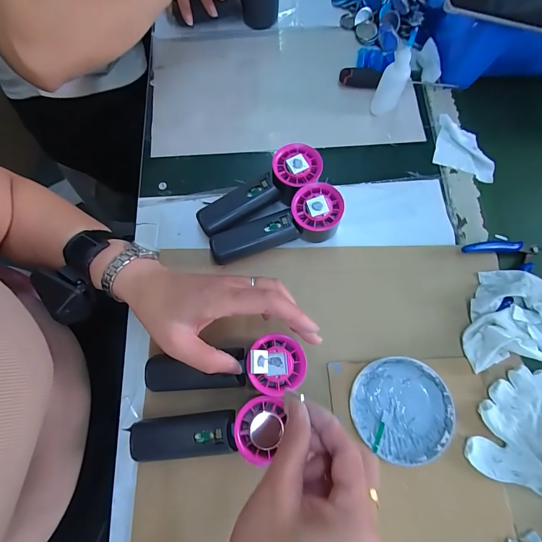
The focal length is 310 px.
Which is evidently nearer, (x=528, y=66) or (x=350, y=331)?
(x=350, y=331)

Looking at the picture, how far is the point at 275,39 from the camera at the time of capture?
1.551 ft

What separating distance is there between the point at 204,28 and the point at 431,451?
0.644 meters

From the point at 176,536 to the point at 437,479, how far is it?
0.853 feet

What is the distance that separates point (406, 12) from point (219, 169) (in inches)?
15.03

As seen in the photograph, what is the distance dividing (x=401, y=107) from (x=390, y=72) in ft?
0.206

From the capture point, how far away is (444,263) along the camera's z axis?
0.373 metres

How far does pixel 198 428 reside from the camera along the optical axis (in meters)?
0.289

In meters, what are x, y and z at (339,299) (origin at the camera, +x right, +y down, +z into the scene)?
(0.082, 0.034, 0.372)

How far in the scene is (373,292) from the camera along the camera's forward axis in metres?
0.369

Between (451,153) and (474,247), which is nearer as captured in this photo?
(474,247)

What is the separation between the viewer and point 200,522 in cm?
29.5

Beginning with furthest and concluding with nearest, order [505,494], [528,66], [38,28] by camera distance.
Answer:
1. [528,66]
2. [505,494]
3. [38,28]

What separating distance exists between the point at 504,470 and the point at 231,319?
316 millimetres

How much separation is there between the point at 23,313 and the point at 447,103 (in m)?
0.566

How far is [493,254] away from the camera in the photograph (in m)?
0.385

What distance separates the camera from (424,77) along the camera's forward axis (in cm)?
44.7

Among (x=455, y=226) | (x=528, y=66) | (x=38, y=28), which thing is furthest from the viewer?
(x=528, y=66)

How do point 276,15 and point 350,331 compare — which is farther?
point 276,15

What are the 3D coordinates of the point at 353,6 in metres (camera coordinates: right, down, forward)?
(0.129, -0.414, 0.482)

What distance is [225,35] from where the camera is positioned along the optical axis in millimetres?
480

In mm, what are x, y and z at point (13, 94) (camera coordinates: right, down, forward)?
(-441, -302, 517)

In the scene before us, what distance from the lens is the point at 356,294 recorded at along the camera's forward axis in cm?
37.2
